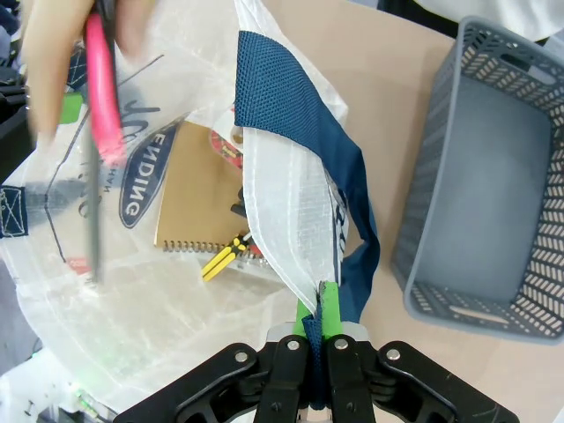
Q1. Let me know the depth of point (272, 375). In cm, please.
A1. Around 8.3 centimetres.

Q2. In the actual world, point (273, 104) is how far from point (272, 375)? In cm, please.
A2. I'd say 8.8 centimetres.

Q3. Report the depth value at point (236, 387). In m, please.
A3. Close to 0.086 metres.

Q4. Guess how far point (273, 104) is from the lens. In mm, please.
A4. I'd say 107 millimetres.

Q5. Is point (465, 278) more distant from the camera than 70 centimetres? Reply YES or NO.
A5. NO

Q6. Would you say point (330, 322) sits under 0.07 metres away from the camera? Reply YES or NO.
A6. NO

